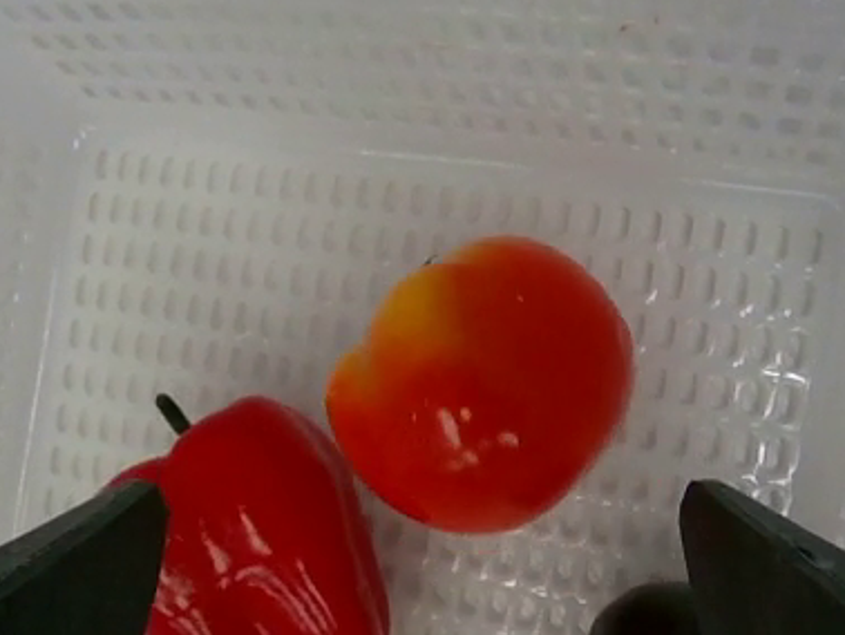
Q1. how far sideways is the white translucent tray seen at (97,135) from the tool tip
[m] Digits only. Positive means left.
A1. 0.122

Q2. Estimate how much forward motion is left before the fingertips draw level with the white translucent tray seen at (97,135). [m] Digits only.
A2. 0.194

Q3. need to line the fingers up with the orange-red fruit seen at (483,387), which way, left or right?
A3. right

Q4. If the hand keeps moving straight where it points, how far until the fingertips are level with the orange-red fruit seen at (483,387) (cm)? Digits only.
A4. 5.0

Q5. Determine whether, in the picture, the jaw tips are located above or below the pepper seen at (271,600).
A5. above

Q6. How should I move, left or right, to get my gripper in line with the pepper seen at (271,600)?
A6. left

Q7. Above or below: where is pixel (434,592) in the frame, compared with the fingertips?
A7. below

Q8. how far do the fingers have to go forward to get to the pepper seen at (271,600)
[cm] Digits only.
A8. 2.1

